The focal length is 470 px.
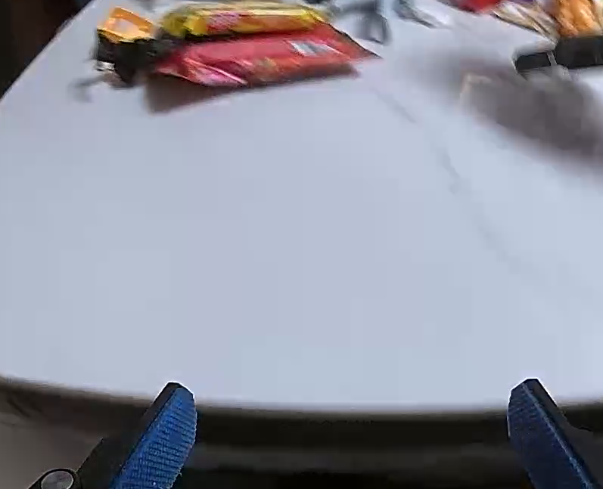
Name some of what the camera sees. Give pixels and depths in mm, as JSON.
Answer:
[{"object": "white oval table", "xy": [276, 248], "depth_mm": 203}, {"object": "yellow snack packet", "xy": [246, 21], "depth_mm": 295}, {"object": "flat red foil snack wrapper", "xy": [268, 59], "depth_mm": 275}]

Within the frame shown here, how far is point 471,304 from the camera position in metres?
0.189

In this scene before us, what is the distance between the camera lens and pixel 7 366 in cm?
16.0

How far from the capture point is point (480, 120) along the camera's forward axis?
0.279 m

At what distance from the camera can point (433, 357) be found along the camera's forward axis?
172 millimetres

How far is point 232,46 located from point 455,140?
0.491ft

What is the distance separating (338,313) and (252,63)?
0.168 metres

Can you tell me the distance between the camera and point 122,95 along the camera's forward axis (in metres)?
0.278

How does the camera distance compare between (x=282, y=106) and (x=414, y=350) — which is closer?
(x=414, y=350)

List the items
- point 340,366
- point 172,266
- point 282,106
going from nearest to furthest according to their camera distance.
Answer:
1. point 340,366
2. point 172,266
3. point 282,106

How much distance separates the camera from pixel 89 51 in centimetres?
32.0

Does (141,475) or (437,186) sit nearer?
(141,475)

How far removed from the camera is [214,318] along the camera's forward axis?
0.590 feet

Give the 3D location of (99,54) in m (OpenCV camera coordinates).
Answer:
(-0.144, -0.133, 0.287)

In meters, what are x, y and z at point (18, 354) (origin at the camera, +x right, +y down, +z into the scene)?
(-0.119, 0.043, 0.164)

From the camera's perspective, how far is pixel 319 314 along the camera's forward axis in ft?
0.600

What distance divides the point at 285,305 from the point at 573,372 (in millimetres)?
126

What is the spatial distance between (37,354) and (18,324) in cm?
1.9
